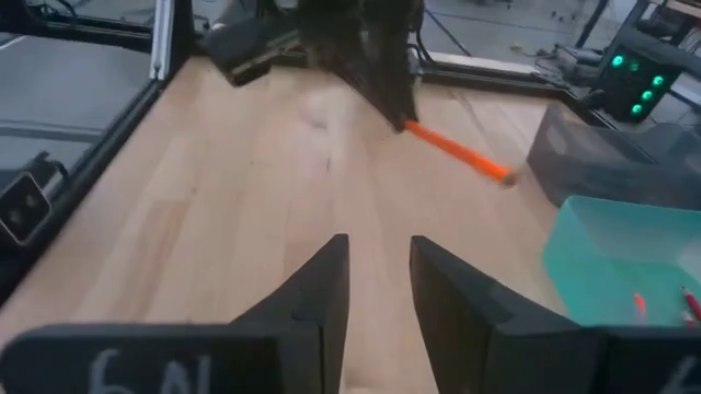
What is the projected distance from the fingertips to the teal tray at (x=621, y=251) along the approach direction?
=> about 23.3 centimeters
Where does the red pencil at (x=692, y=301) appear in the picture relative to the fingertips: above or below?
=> below
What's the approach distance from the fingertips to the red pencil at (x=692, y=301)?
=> about 18.8 centimeters
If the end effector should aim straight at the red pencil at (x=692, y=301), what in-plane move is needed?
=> right 32.1 centimeters, then down 16.2 centimeters
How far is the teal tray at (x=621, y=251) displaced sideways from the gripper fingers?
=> right 27.8 centimeters
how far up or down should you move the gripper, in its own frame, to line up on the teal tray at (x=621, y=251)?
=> down 13.3 centimeters
